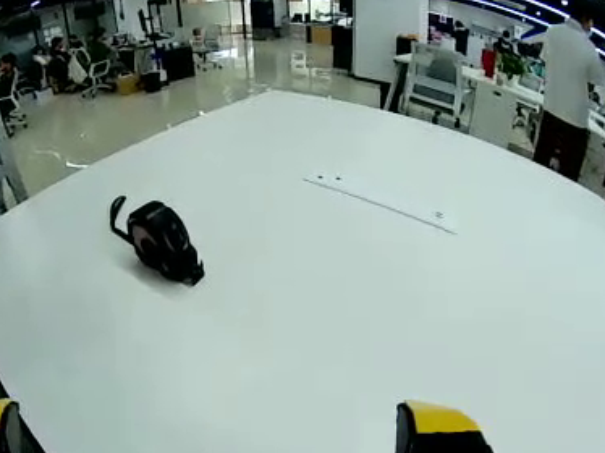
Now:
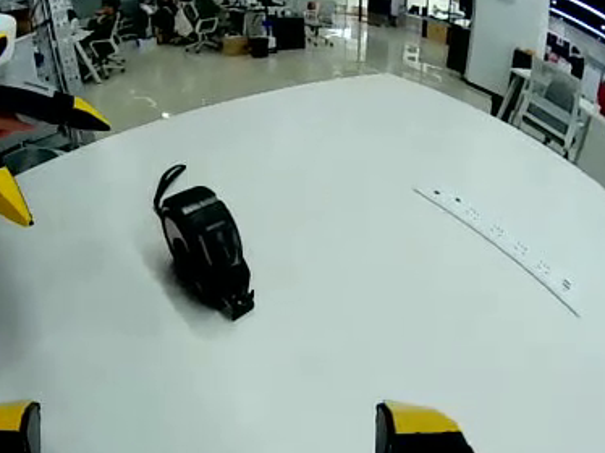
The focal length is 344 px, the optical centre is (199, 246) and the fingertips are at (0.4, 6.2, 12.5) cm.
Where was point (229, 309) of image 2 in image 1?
[188, 279]
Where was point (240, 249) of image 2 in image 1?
[187, 238]
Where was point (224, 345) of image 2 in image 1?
[190, 305]
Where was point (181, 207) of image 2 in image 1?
[145, 215]
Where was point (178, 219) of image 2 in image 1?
[144, 224]
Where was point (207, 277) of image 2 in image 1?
[171, 260]
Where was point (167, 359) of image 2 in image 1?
[151, 328]
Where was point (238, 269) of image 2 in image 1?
[188, 250]
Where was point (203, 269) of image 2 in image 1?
[167, 255]
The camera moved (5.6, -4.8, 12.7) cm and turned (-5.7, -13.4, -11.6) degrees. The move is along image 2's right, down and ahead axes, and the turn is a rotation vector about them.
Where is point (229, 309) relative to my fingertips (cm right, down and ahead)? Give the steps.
Same point in image 1: (188, 279)
Lens distortion: small
Without the rotation = (188, 279) rotated by (5.7, 13.4, 11.6) degrees = (266, 250)
Shift in y = 250 - 309 = -59 px
Pixels from centre = 250 - 246 = 4 px
Depth = (focal length × move down - pixels from centre × move ahead) / shift = (344 × (-4.8) - 4 × 12.7) / (-59) = (-1651.2 - 50.8) / (-59) = -1702 / (-59) = 28.8 cm
Right of the camera = (x - centre x) × depth / focal length = (229 - 199) × 28.8 / 344 = 2.5 cm
Down from the camera = (y - centre y) × depth / focal length = (309 - 246) × 28.8 / 344 = 5.3 cm
From the fingertips = (right, down, depth) - fingertips = (2.5, 5.3, 28.8) - (0.4, 6.2, 12.5) = (2.1, -0.9, 16.3) cm
Would closing now pinch that exact spot? no
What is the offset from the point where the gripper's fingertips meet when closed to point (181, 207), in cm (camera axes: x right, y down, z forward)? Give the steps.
Same point in image 1: (145, 215)
Lens distortion: small
Without the rotation = (145, 215) rotated by (5.7, 13.4, 11.6) degrees = (236, 178)
Shift in x = 236 - 181 = 55 px
Pixels from centre = 236 - 199 = 37 px
Depth = (focal length × move right - pixels from centre × move ahead) / shift = (344 × 5.6 - 37 × 12.7) / 55 = (1926.4 - 469.9) / 55 = 1456.5 / 55 = 26.5 cm
Right of the camera = (x - centre x) × depth / focal length = (181 - 199) × 26.5 / 344 = -1.4 cm
Down from the camera = (y - centre y) × depth / focal length = (207 - 246) × 26.5 / 344 = -3.0 cm
From the fingertips = (right, down, depth) - fingertips = (-1.4, -3.0, 26.5) - (0.4, 6.2, 12.5) = (-1.8, -9.2, 14.0) cm
Would closing now pinch that exact spot? no
